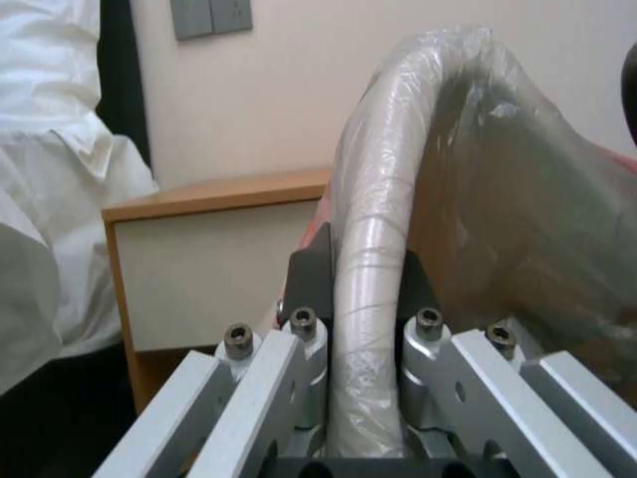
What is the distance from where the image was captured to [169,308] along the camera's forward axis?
464 mm

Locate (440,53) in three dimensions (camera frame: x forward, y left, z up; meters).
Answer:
(0.113, -0.042, 0.049)

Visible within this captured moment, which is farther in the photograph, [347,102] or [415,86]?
[347,102]

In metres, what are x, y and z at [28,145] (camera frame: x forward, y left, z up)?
(0.440, 0.396, 0.097)

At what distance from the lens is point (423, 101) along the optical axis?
11.0cm

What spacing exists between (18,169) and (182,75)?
0.384 metres

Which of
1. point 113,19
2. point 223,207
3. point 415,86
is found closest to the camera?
point 415,86

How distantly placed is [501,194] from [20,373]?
0.449 metres

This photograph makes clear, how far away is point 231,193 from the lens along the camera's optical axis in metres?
0.433

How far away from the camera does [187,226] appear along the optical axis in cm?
44.1

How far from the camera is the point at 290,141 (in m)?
0.747

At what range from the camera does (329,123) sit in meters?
0.738

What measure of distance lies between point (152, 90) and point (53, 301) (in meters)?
0.537

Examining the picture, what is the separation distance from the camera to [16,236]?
0.238 m

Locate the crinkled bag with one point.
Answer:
(524, 212)

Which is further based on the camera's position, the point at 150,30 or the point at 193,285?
the point at 150,30

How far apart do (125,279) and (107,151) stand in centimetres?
20.9

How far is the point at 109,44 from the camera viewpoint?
664 mm
